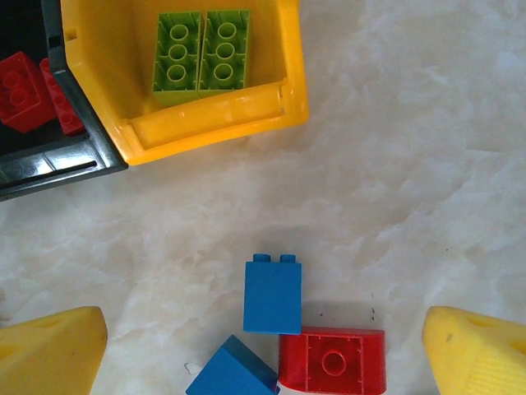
If a gradient fades the image to black at its top edge, which of the tilted blue lego at pixel 234,372 or the upright blue lego at pixel 272,296 would be dimmed more?
Answer: the upright blue lego
If someone at the camera is told to take the rightmost of the two, which do they pick, the red lego at pixel 333,362 or the tilted blue lego at pixel 234,372?
Answer: the red lego
If a robot misplaced the red lego at pixel 333,362 onto the tilted blue lego at pixel 234,372's location, which direction in the image fixes it, left or right?
Answer: right
